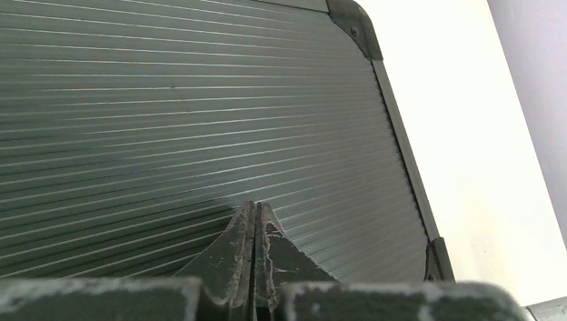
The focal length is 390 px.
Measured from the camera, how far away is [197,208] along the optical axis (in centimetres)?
14.1

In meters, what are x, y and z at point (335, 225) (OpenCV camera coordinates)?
(0.025, 0.032, 0.191)

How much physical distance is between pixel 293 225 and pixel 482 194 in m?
0.423

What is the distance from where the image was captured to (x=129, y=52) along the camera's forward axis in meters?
0.142

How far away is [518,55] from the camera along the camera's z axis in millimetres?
764

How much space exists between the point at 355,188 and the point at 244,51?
90 millimetres

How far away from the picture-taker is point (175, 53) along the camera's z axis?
15.6 cm

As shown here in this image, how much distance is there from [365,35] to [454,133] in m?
0.305

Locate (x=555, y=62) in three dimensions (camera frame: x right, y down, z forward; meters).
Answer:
(0.482, -0.174, 0.722)

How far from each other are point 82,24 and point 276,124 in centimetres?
9.0

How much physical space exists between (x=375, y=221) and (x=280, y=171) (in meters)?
0.068

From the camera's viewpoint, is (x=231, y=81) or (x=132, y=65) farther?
(x=231, y=81)

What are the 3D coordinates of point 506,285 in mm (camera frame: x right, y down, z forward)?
(271, 152, 489)

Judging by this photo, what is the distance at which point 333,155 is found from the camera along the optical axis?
0.669 ft

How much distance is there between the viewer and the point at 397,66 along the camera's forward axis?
1.509ft

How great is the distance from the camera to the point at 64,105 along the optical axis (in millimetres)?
120

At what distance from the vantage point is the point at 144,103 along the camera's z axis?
14.0 centimetres

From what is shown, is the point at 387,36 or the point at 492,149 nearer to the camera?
the point at 387,36

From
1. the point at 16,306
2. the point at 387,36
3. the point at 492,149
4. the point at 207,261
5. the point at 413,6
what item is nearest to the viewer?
the point at 16,306

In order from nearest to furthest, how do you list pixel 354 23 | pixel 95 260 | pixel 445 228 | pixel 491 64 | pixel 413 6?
pixel 95 260 < pixel 354 23 < pixel 445 228 < pixel 413 6 < pixel 491 64

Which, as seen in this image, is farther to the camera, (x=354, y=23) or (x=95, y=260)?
(x=354, y=23)

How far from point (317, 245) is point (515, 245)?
0.470 metres

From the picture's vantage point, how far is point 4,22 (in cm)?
11.5
